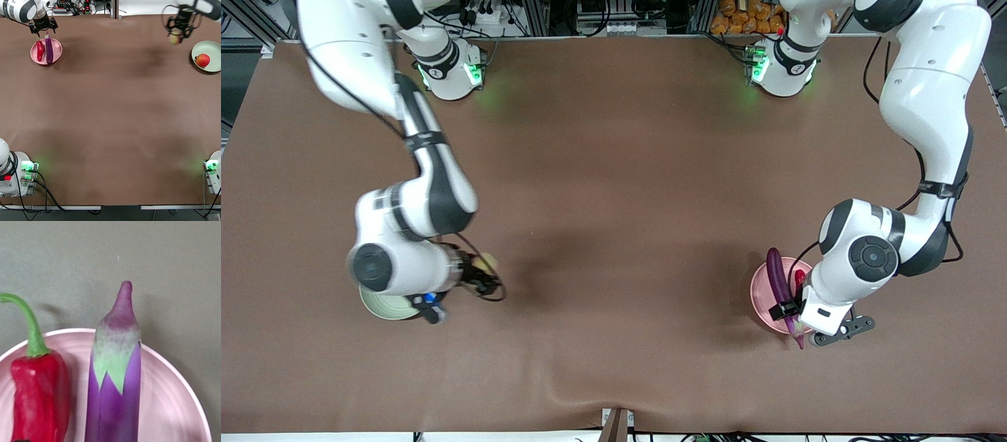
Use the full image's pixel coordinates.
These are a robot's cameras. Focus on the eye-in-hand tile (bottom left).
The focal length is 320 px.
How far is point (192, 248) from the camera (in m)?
0.26
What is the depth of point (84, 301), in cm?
26.3
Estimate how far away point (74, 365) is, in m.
0.26
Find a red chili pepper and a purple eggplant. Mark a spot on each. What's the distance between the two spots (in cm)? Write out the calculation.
Red chili pepper: pixel (40, 402), depth ≈ 22.4 cm
Purple eggplant: pixel (113, 428), depth ≈ 20.6 cm
Offset across the image ≈ 5.5 cm
Depth offset = 22.4 - 20.6 = 1.8 cm
Distance = √(offset across the image² + depth offset²) = √(5.5² + 1.8²) = 5.8 cm
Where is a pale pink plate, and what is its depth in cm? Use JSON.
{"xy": [172, 411], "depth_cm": 25.3}
